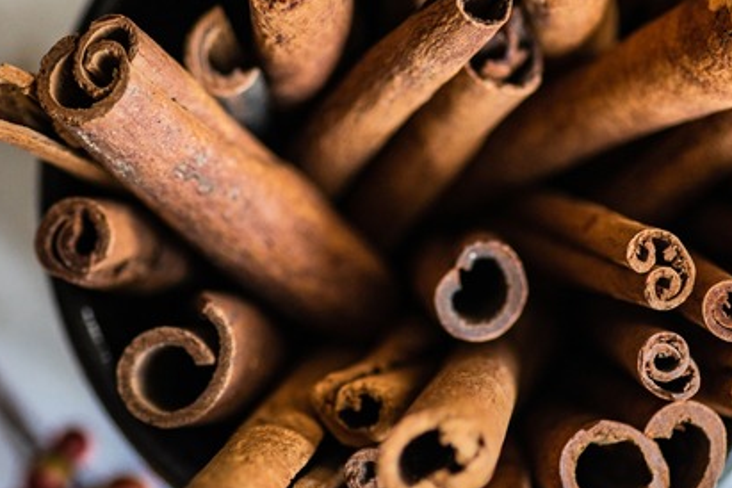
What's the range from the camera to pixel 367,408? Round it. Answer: 8 inches
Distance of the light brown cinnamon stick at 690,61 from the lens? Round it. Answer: 8 inches
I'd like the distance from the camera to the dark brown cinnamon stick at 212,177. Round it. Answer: 8 inches
